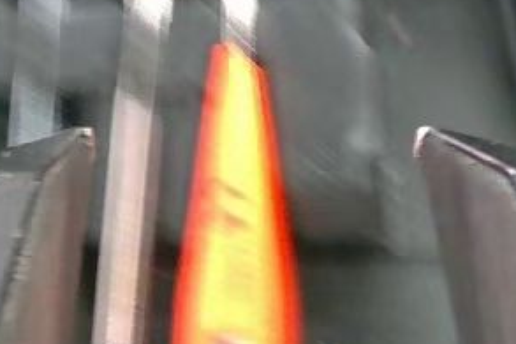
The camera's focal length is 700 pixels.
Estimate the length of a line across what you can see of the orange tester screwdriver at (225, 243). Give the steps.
Physical size ~ 2.0 cm
Edges: (184, 243), (291, 245)
Apparent size = sqrt((291 - 184)**2 + (245 - 243)**2) = 107 px
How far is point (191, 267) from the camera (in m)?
0.128
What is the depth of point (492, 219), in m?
0.081
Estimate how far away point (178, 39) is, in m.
0.142
